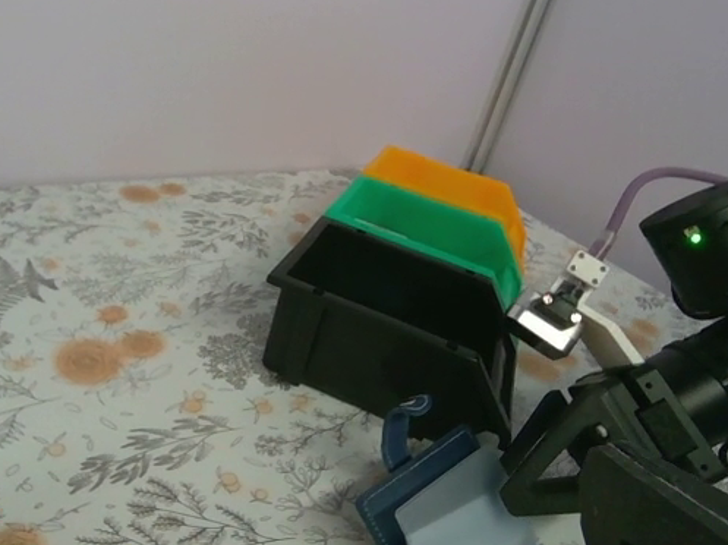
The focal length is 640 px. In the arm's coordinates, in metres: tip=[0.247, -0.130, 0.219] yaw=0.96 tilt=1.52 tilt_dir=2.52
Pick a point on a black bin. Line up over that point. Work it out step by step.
Black bin: pixel (387, 334)
Spot straight below the gripper: below the picture
Error right in the picture ~ 0.096 m
Error up in the picture ~ 0.262 m
Picture right, in the arm's axes = (cos(yaw), sin(yaw)) = (cos(0.96), sin(0.96)) = (0.574, 0.819)
Picture up, in the arm's axes = (-sin(yaw), cos(yaw)) = (-0.819, 0.574)
Move = error right * picture right + error up * picture up = 0.096 * (0.574, 0.819) + 0.262 * (-0.819, 0.574) = (-0.159, 0.229) m
Goal = tip + move = (0.247, -0.130) + (-0.159, 0.229) = (0.088, 0.099) m
Distance to move = sqrt((-0.159)**2 + 0.229**2) = 0.279 m
Lined up before the move (within 0.02 m)? 0.279 >= 0.02, so no
